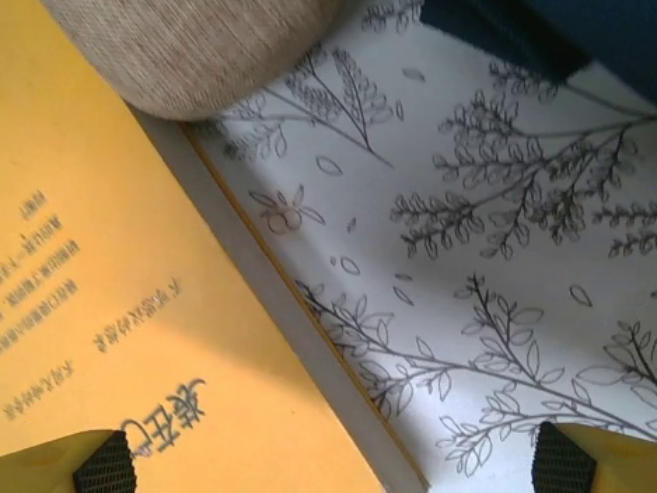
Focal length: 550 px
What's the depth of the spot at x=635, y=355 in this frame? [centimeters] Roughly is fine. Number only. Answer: 11
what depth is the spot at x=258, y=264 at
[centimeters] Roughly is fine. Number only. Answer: 13
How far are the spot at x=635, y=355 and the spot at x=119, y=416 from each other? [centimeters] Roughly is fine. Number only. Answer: 12
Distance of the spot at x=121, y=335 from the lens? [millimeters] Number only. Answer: 131
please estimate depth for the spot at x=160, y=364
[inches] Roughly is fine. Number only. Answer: 5
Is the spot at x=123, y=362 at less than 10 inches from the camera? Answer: yes
